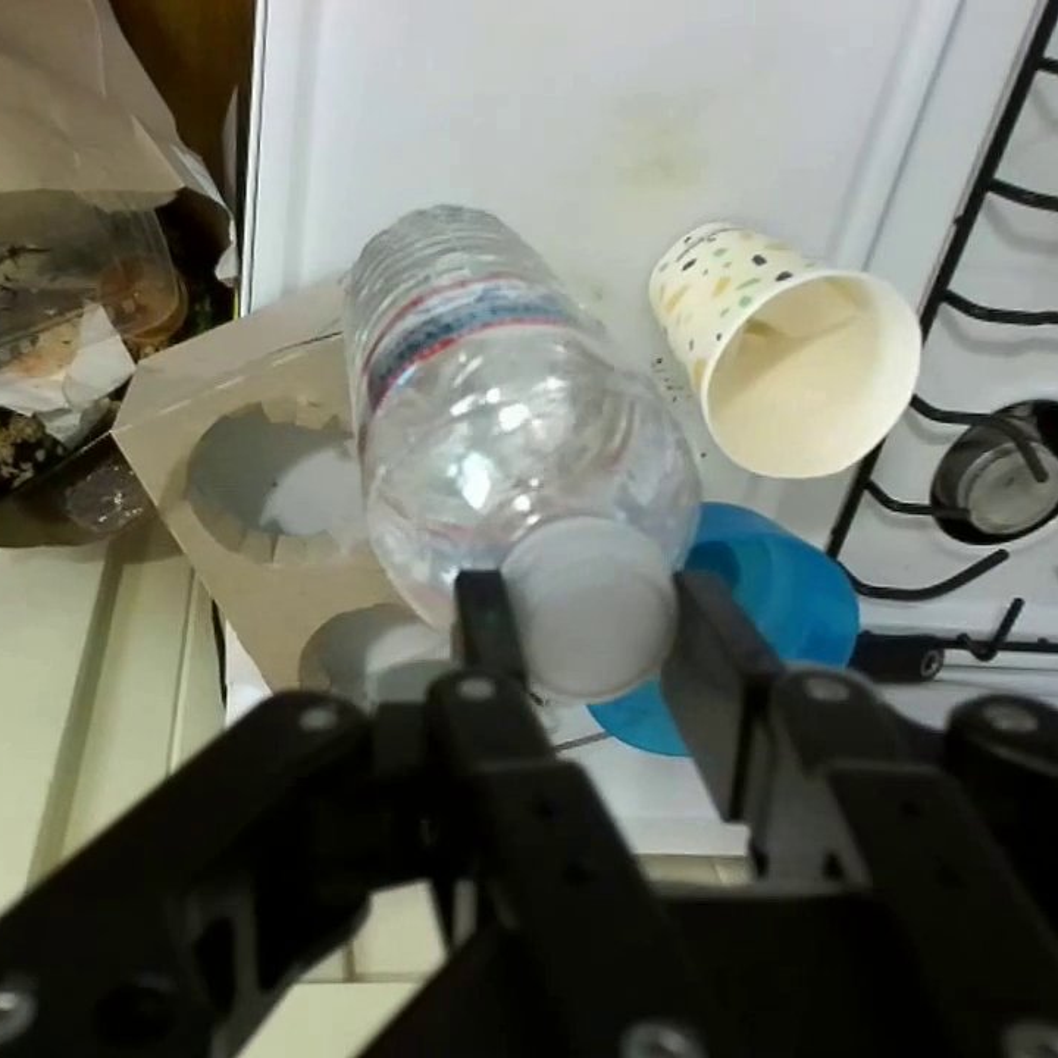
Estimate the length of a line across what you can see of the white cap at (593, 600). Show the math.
Physical span ≈ 2.8 cm
Endpoints: (572, 518), (618, 694)
Apparent span = √((618 - 572)² + (694 - 518)²) = 182 px
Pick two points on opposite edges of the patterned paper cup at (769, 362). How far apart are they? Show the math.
Physical span ≈ 8.2 cm
Endpoints: (733, 460), (809, 259)
Apparent span = √((809 - 733)² + (460 - 259)²) = 215 px
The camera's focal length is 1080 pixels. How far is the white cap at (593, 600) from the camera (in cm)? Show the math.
Distance = focal length · physical span / apparent span = 1080 · 2.8 / 182 = 16.6 cm
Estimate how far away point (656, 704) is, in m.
0.46
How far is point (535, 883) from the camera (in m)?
0.09
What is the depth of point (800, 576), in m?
0.46
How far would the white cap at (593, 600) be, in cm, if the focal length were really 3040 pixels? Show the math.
Distance = focal length · physical span / apparent span = 3040 · 2.8 / 182 = 46.8 cm
